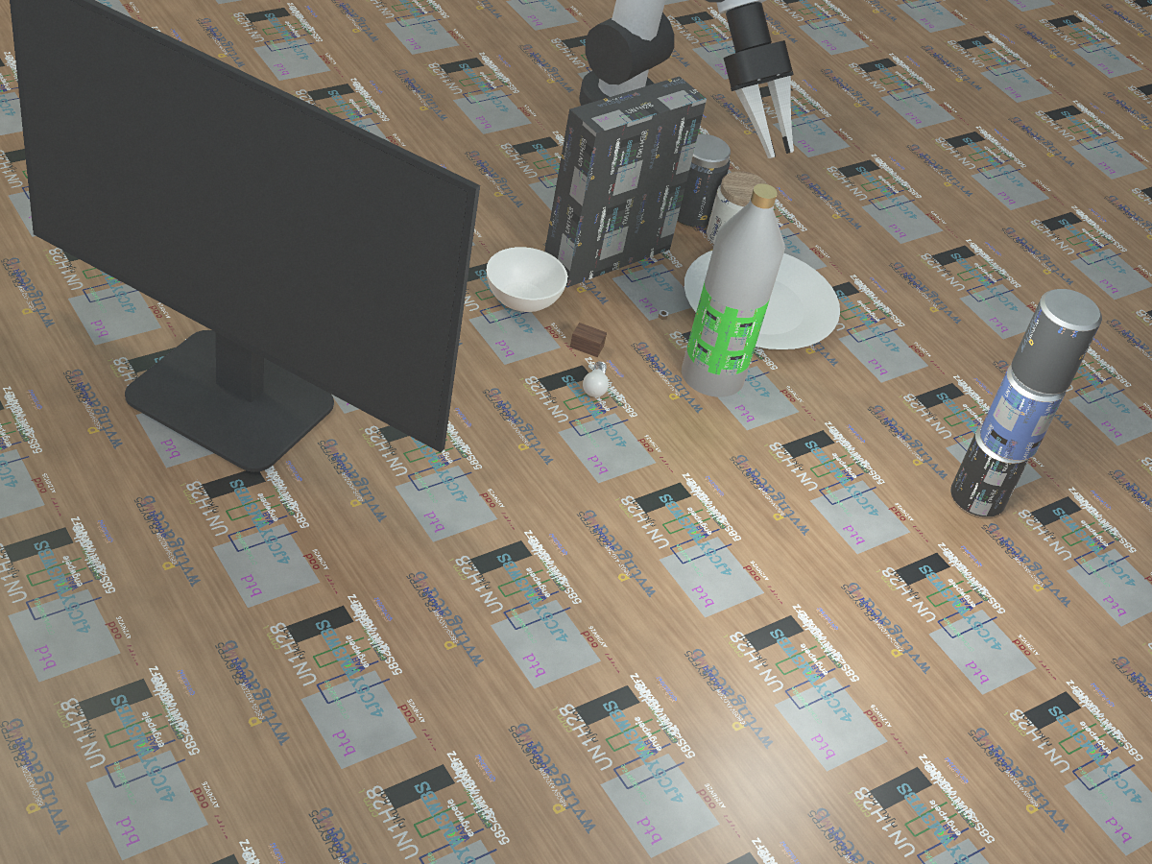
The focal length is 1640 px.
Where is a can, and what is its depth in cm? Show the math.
Location: (985, 480)
Endpoints: (962, 462), (1014, 488)
Apparent span = √((1014 − 962)² + (488 − 462)²) = 58 px
Physical span ≈ 7.1 cm
Distance from the camera = focal length × physical span / apparent span = 1640 × 7.1 / 58 = 200.8 cm
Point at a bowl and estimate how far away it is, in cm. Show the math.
Location: (526, 278)
Endpoints: (488, 279), (566, 279)
Apparent span = 566 − 488 = 78 px
Physical span ≈ 11.0 cm
Distance from the camera = focal length × physical span / apparent span = 1640 × 11.0 / 78 = 231.3 cm
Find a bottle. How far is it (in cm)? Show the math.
Location: (734, 298)
Endpoints: (704, 280), (769, 299)
Apparent span = √((769 − 704)² + (299 − 280)²) = 68 px
Physical span ≈ 8.6 cm
Distance from the camera = focal length × physical span / apparent span = 1640 × 8.6 / 68 = 207.4 cm
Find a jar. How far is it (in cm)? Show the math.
Location: (704, 180)
Endpoints: (694, 226), (716, 137)
Apparent span = √((716 − 694)² + (226 − 137)²) = 92 px
Physical span ≈ 13.5 cm
Distance from the camera = focal length × physical span / apparent span = 1640 × 13.5 / 92 = 240.7 cm
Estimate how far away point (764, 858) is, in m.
1.709
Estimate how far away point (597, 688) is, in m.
1.832
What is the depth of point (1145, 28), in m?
3.136
